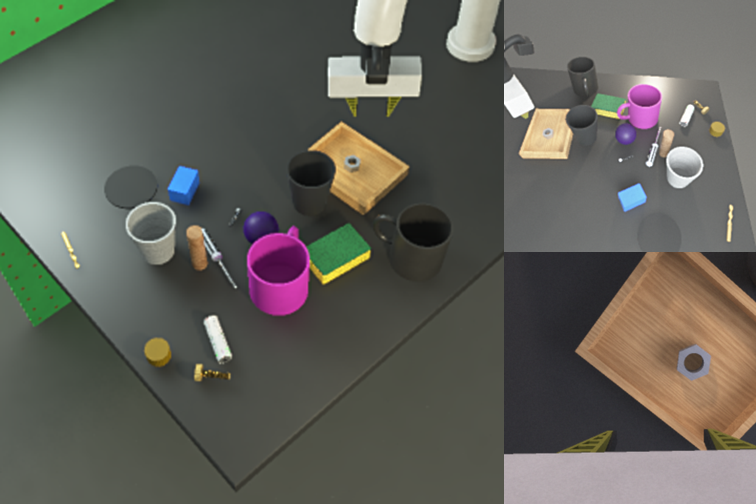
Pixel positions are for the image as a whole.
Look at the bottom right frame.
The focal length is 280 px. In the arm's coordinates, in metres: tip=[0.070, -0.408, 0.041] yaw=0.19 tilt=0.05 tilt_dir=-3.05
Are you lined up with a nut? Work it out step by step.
Nut: pixel (700, 369)
Spot straight below the gripper: (665, 391)
Error right in the picture ≈ 0.029 m
Error up in the picture ≈ 0.021 m
Picture right, in the arm's axes = (cos(yaw), sin(yaw)) = (cos(0.19), sin(0.19)) = (0.982, 0.189)
Picture up, in the arm's axes = (-sin(yaw), cos(yaw)) = (-0.189, 0.982)
Move = error right · picture right + error up · picture up = 0.029 · (0.982, 0.189) + 0.021 · (-0.189, 0.982) = (0.025, 0.026) m
New position = tip + move = (0.070, -0.408) + (0.025, 0.026) = (0.095, -0.382) m
Length of the move = √(0.025² + 0.026²) = 0.036 m
Lined up (within 0.02 m)? 0.036 ≥ 0.02, so no
